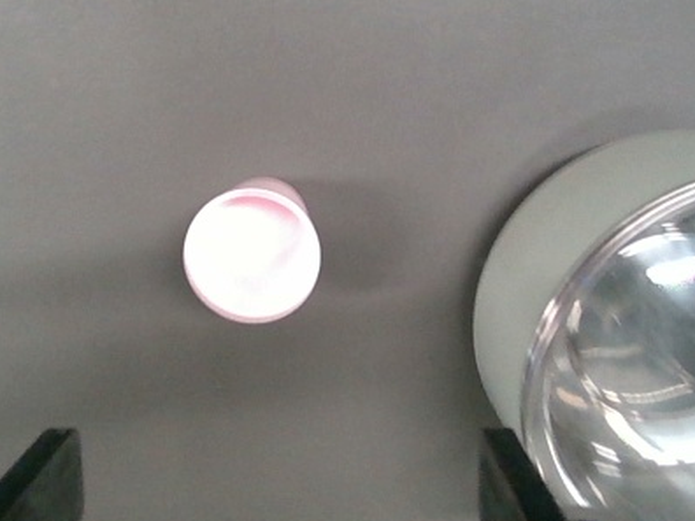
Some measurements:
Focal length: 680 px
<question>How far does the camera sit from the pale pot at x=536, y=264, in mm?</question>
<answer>Close to 388 millimeters.</answer>
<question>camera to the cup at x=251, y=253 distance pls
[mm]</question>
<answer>403 millimeters, roughly.</answer>
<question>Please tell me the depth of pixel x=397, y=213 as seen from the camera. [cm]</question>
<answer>About 46.2 centimeters.</answer>
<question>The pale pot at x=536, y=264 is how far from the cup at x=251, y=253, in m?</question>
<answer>The distance is about 0.163 meters.</answer>
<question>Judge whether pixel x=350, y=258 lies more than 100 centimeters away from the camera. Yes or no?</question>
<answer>no</answer>
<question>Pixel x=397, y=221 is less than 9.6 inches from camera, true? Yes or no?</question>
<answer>no</answer>
